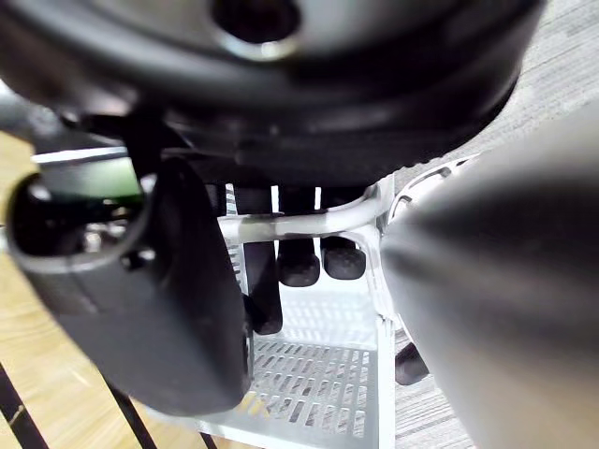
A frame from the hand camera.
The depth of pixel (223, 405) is 0.107 m.
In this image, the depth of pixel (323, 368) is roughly 0.327 m.
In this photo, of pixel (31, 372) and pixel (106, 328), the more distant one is pixel (31, 372).
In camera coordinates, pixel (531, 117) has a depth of 0.538 m.
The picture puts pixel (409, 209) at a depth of 0.108 m.
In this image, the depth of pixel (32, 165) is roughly 0.343 m.
